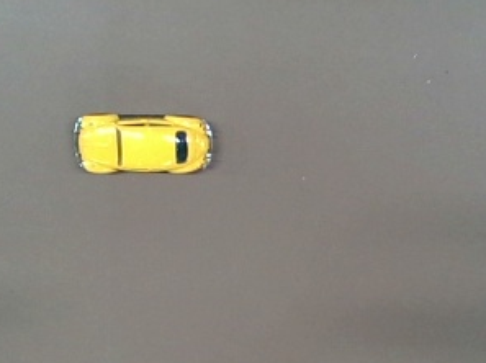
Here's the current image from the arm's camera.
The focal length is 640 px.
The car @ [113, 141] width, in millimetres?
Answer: 44
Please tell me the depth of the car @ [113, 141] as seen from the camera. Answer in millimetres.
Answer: 501
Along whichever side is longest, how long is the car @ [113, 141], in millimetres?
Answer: 111
